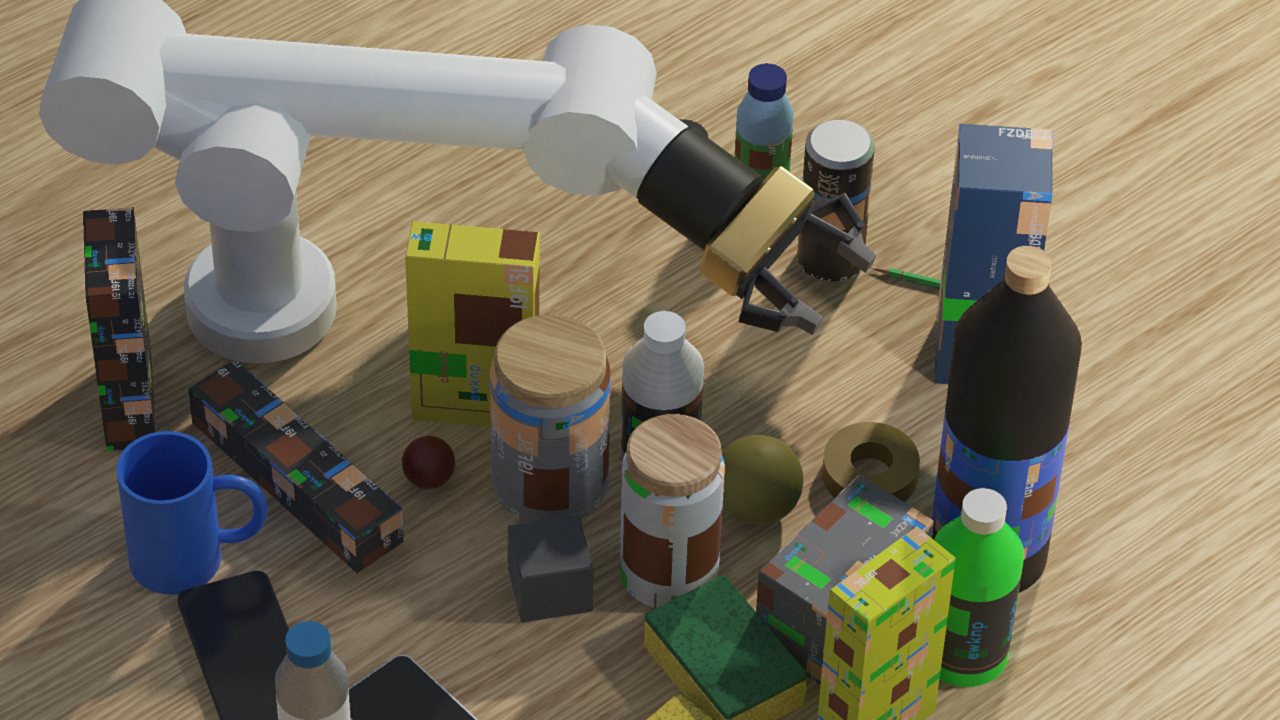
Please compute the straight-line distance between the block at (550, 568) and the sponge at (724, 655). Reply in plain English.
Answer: Straight-line distance, the block at (550, 568) to the sponge at (724, 655): 0.14 m.
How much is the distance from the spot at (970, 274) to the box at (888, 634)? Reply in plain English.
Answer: The box at (888, 634) lies at a distance from the spot at (970, 274) of about 0.36 m.
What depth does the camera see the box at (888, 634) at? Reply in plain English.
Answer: From the lens, the box at (888, 634) is about 2.48 m away.
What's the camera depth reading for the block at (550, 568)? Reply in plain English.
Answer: The block at (550, 568) lies at roughly 2.62 m from the camera.
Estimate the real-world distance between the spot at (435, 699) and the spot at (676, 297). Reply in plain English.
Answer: From the spot at (435, 699) to the spot at (676, 297) it is 0.43 m.
